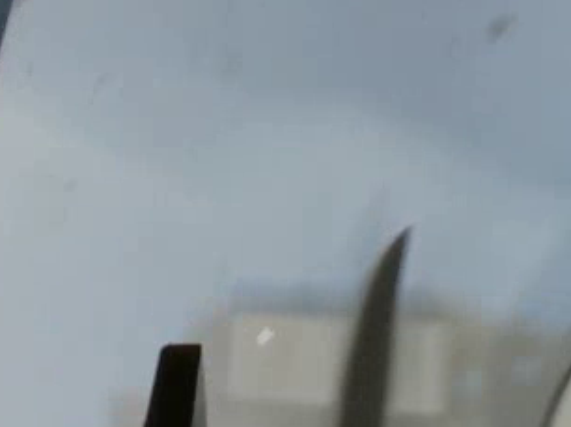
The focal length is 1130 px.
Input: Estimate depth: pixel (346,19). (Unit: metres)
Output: 0.403m
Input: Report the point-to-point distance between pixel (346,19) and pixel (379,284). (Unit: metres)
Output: 0.095m
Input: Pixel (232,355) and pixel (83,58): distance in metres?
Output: 0.129m
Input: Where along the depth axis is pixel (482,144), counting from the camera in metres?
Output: 0.387m
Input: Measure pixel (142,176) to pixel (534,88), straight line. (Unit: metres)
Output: 0.145m
